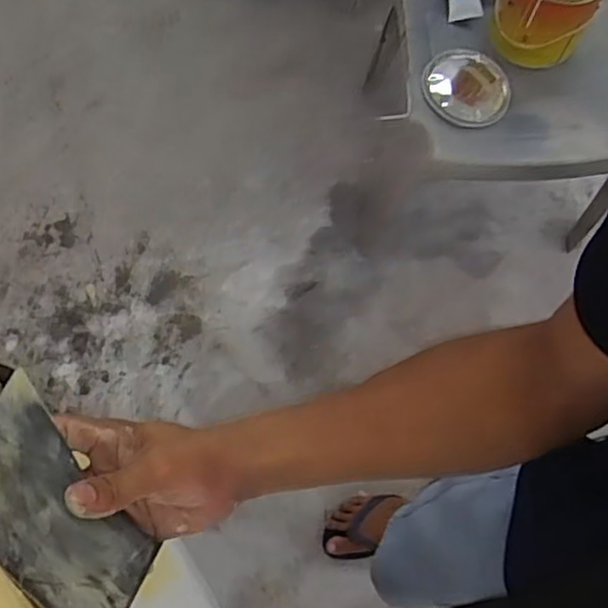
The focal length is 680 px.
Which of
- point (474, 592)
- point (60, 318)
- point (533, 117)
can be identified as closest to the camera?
point (474, 592)

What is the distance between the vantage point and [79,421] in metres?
0.414

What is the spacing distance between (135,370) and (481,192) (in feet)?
2.887

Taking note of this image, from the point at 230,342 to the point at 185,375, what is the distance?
0.120 meters

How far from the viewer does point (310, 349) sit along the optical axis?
150.0cm

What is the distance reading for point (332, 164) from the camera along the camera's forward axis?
1.626 m

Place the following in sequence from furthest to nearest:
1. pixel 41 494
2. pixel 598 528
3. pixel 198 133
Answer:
pixel 198 133 > pixel 598 528 > pixel 41 494

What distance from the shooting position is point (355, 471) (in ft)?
1.570

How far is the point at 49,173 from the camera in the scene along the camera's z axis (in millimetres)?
1566

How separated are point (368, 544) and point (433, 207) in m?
0.749

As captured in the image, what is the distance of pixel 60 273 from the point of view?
1.503 m

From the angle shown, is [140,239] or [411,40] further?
[140,239]

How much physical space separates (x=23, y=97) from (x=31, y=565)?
1.516 m

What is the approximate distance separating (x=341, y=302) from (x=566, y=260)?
54.5 centimetres

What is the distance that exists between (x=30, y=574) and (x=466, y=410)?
28.8cm

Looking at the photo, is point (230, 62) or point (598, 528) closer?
point (598, 528)

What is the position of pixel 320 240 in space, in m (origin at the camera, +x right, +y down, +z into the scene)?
(0.038, -0.148, 1.581)

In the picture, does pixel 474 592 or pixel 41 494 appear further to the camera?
pixel 474 592

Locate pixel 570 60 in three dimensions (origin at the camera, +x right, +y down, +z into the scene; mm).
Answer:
(465, -426, 1191)

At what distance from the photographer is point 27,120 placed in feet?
5.198

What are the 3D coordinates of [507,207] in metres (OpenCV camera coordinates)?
(0.475, -0.226, 1.599)

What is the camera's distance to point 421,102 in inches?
44.90

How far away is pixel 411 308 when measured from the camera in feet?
5.126
